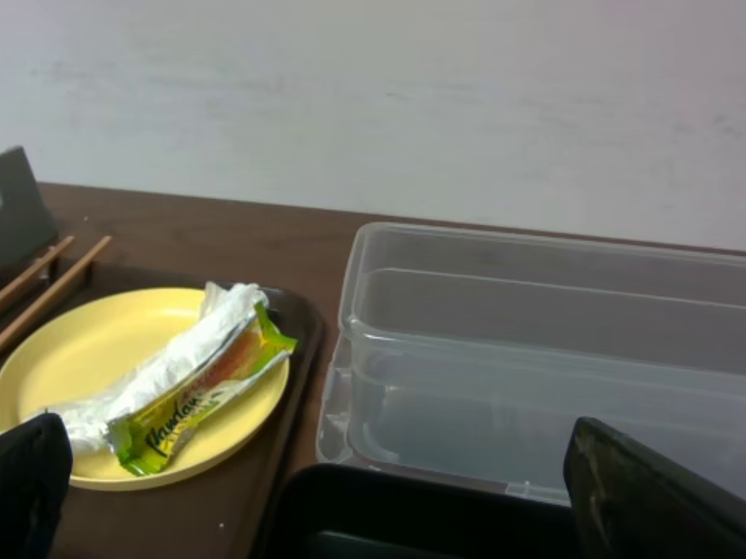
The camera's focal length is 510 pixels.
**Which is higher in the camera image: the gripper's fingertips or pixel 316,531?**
The gripper's fingertips

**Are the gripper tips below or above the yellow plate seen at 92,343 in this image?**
Below

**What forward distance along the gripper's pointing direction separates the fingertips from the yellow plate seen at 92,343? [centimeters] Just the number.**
24.5

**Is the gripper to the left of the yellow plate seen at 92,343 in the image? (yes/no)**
No

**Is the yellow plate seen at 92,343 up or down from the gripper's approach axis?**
down

